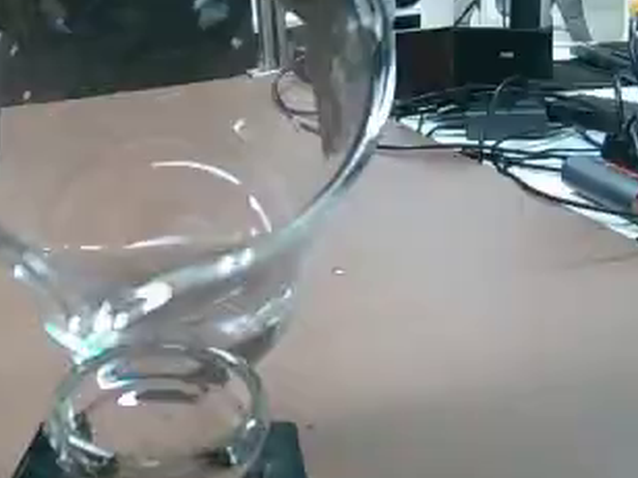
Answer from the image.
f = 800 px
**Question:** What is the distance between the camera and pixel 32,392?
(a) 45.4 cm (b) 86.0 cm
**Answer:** a

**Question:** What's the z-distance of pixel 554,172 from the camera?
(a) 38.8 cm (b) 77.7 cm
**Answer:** b

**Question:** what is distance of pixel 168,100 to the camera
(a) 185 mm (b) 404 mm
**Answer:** a

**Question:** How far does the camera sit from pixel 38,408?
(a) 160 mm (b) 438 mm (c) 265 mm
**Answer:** b

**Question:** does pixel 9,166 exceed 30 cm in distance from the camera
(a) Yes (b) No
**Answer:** b

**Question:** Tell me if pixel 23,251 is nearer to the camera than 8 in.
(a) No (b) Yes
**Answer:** b

